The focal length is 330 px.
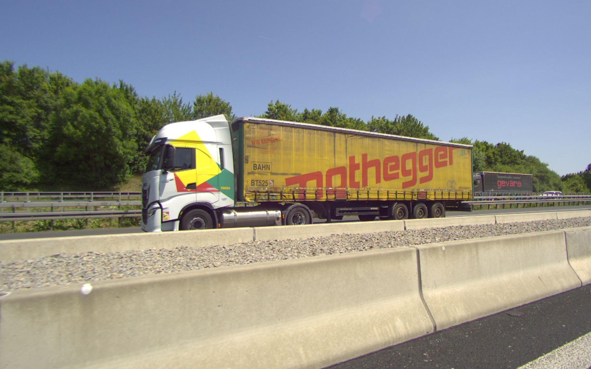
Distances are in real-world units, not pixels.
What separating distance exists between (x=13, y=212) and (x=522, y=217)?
18.7 metres

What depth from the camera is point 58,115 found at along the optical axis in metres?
31.4

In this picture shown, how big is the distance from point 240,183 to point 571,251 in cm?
871

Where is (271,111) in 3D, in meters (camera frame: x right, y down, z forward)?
(-3.58, -10.48, 49.80)

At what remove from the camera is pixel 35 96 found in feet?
109

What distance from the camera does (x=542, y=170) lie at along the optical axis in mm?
80580

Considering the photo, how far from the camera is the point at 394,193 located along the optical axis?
15.3 metres

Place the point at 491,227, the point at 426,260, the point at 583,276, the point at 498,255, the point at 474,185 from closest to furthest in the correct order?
the point at 426,260 < the point at 498,255 < the point at 583,276 < the point at 491,227 < the point at 474,185

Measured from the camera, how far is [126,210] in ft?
52.5

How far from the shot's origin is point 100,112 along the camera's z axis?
30.8 metres

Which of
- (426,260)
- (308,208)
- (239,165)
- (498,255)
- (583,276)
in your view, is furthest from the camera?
(308,208)

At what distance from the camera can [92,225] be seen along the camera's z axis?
1517cm

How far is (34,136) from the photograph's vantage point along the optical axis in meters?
32.9

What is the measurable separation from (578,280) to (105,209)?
1674 centimetres

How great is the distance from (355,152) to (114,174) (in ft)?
98.1

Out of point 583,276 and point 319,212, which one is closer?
point 583,276

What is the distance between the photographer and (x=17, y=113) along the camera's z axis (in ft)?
105

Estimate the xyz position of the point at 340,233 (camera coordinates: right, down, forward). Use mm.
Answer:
(834, 870, 6130)

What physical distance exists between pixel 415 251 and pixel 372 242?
159 centimetres

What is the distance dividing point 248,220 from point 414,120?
5784cm

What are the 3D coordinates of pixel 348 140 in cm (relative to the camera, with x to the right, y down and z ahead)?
(224, -178, 1397)

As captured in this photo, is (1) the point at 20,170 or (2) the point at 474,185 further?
(1) the point at 20,170

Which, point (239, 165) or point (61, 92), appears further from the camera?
point (61, 92)
